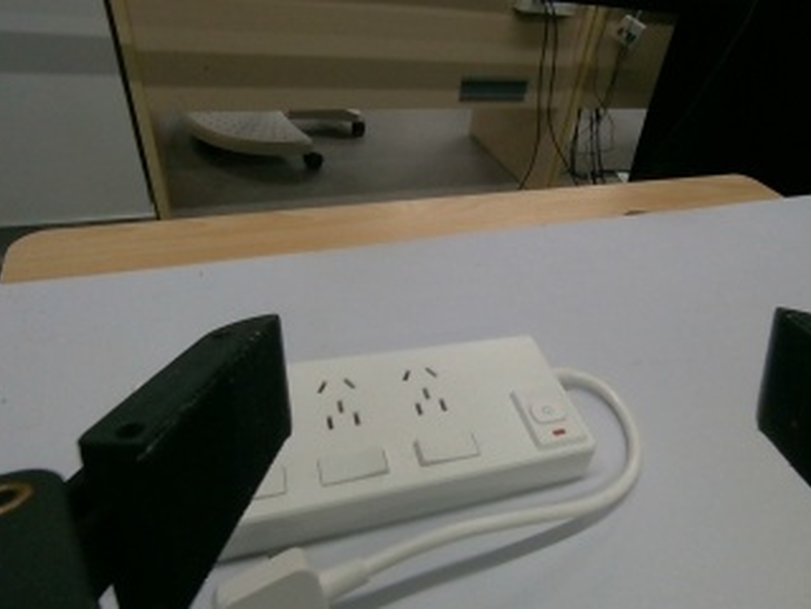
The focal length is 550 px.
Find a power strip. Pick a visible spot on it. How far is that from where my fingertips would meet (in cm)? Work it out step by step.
Where the fingertips would meet: at (516, 336), depth ≈ 11.2 cm
Power strip: at (419, 422), depth ≈ 26.9 cm
Forward = object depth - fingertip depth = 26.9 - 11.2 = 15.7 cm
Right of the fingertips ≈ -3.3 cm
Down from the fingertips ≈ 5.2 cm
Total distance = √(forward² + right² + down²) = √(15.7² + (-3.3)² + 5.2²) = 16.9 cm
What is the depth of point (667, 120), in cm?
142.9
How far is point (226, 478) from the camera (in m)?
0.08
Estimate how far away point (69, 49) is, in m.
1.10
